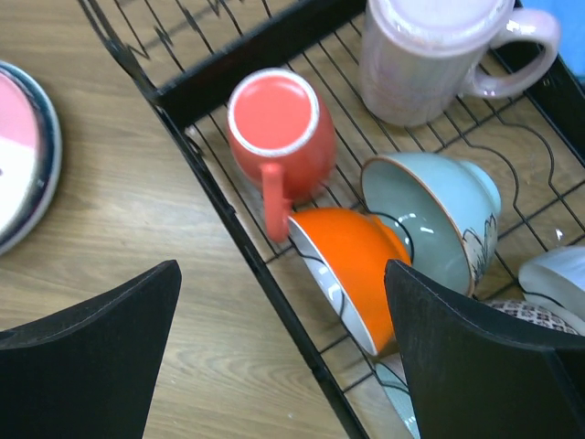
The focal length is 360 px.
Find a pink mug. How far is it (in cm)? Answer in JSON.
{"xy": [425, 50], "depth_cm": 20.9}
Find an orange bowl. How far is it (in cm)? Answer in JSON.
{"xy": [361, 261], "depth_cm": 21.9}
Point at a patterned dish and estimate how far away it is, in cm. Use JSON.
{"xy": [539, 315], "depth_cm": 22.1}
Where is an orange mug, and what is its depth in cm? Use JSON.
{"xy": [284, 123], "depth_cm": 22.1}
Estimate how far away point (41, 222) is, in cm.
37.0
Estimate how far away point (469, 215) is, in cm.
21.2
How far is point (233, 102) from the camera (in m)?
0.226
